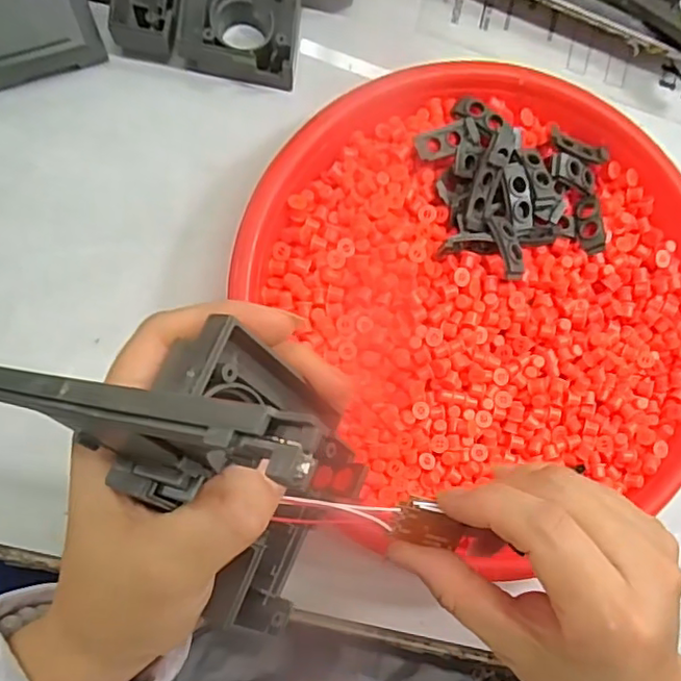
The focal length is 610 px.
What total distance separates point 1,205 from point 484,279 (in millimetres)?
242

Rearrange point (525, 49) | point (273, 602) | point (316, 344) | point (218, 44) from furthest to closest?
point (525, 49)
point (218, 44)
point (316, 344)
point (273, 602)

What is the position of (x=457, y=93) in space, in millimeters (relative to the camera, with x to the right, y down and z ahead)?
(63, -120, 342)

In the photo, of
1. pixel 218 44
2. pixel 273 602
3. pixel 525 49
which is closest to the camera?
pixel 273 602

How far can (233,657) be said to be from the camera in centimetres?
37.5

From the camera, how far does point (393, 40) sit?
0.38 metres

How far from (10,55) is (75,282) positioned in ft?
0.34

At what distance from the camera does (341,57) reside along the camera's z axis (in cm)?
36.8

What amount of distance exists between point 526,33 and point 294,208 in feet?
0.59

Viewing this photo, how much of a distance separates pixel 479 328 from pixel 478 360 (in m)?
0.02

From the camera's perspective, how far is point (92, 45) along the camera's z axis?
0.35 metres

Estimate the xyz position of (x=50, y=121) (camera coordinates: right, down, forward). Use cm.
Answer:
(-14.2, -10.2, 35.1)

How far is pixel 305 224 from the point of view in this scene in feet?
1.06

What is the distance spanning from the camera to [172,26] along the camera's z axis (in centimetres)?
34.1

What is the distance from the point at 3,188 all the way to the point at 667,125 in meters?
0.37

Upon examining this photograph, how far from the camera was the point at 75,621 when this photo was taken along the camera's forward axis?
18.1 centimetres

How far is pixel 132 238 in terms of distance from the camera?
336 mm

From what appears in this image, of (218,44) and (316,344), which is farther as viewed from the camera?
(218,44)

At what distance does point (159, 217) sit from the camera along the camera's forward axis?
0.34m

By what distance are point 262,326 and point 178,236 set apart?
6.49 inches

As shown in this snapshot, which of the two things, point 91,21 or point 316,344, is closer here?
point 316,344

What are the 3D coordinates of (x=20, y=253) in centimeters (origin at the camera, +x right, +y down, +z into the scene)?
(-15.5, -3.7, 33.1)

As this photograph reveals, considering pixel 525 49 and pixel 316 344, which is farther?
pixel 525 49
